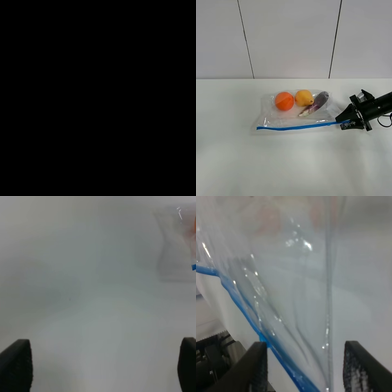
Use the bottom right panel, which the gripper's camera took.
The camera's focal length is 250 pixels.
(1) How far does the camera sit from the point at <268, 253>?
[A] 249 millimeters
[B] 141 millimeters
Solution: A
(2) Give me the difference in range between the point at <313, 282> and the point at <346, 272>, the first being farther.
[A] 208 millimeters
[B] 116 millimeters
[C] 36 millimeters
[D] 64 millimeters
Solution: C
(3) Work out which of the point at <379, 237> and the point at <338, 228> is closer to the camera.
[A] the point at <338, 228>
[B] the point at <379, 237>
Solution: B
(4) If I drew a straight line from the point at <335, 243> to the point at <338, 228>, how long would it be?
Solution: 10 millimeters
(5) Checking: how far is the point at <323, 260> from my camera right now?
[A] 181 millimeters
[B] 256 millimeters
[C] 511 millimeters
[D] 362 millimeters
Solution: A
(6) Depth reading at the point at <335, 243>?
[A] 96 millimeters
[B] 56 millimeters
[C] 33 millimeters
[D] 164 millimeters
Solution: D
(7) Determine the distance from the point at <323, 260> to the point at <268, 253>.
[A] 84 millimeters
[B] 44 millimeters
Solution: A
